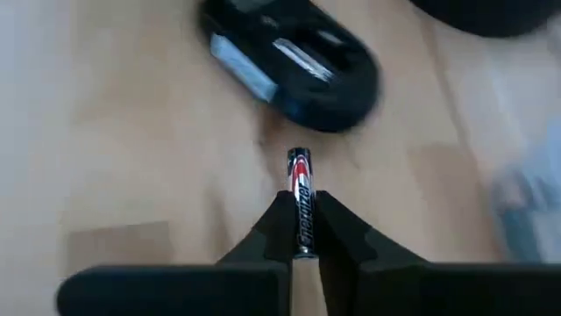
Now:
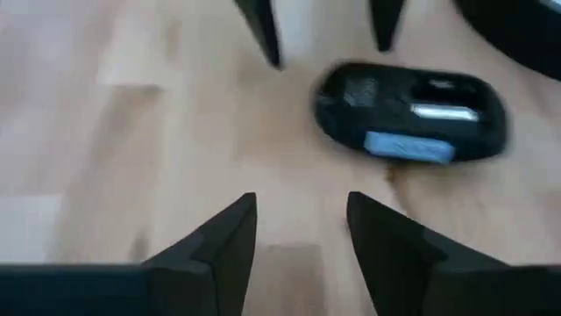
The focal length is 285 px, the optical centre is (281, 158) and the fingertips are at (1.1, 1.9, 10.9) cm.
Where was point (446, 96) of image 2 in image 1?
[322, 49]
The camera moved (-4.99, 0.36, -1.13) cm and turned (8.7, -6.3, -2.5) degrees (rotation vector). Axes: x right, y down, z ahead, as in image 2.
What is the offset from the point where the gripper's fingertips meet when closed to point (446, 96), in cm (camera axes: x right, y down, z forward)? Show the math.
Match in image 1: (322, 49)
Lens distortion: small
Without the rotation = (322, 49) rotated by (-8.7, 6.3, 2.5) degrees = (356, 97)
Shift in x = 356 − 446 = -90 px
Pixels from centre = 356 − 281 = 75 px
Depth = (focal length × move right − pixels from centre × move ahead) ÷ shift = (285 × (-4.99) − 75 × (-1.13)) ÷ (-90) = (-1422.15 − (-84.75)) ÷ (-90) = -1337.4 ÷ (-90) = 14.9 cm
Right of the camera ≈ 8.8 cm
Down from the camera ≈ -3.3 cm
Offset = (right, down, depth) − fingertips = (8.8, -3.3, 14.9) − (1.1, 1.9, 10.9) = (7.7, -5.2, 4.0) cm
Between the fingers? no
